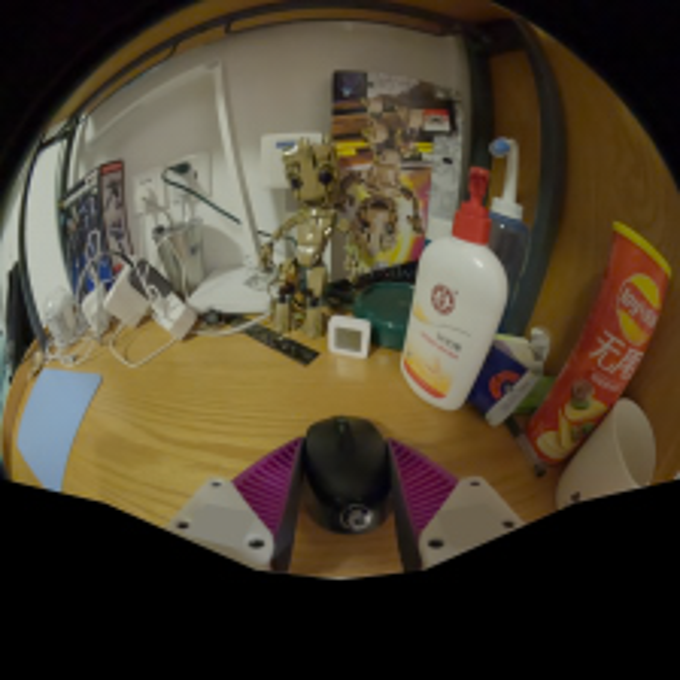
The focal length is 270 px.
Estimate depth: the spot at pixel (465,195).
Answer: It's about 34.6cm away.
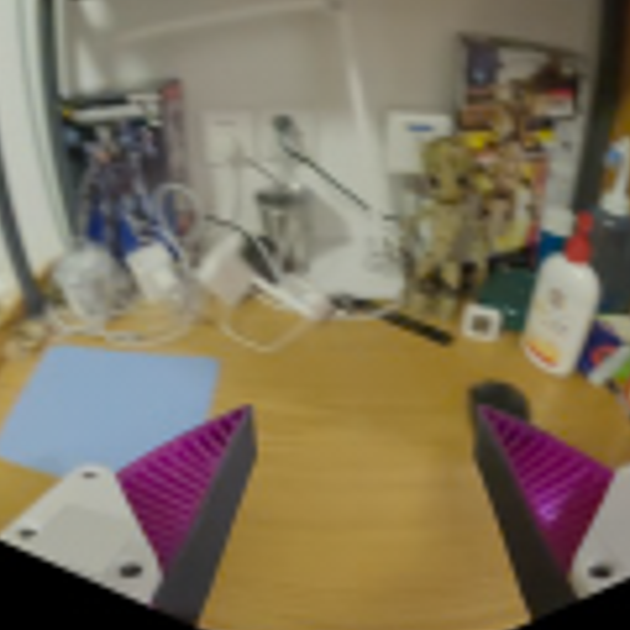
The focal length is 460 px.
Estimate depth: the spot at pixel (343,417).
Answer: It's about 50.0cm away.
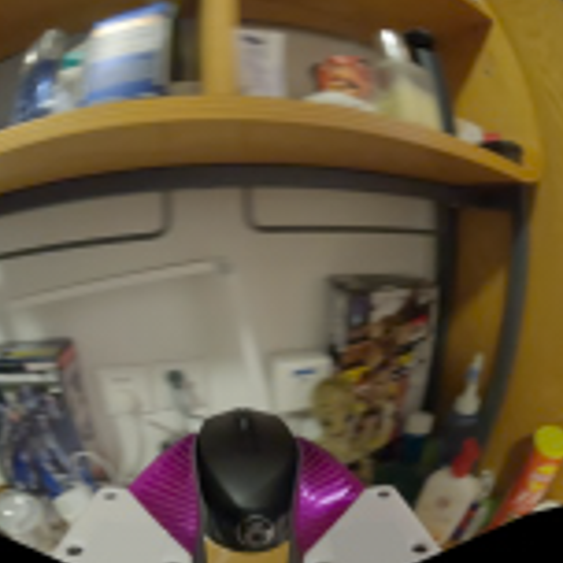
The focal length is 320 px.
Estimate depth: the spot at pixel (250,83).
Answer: It's about 24.2cm away.
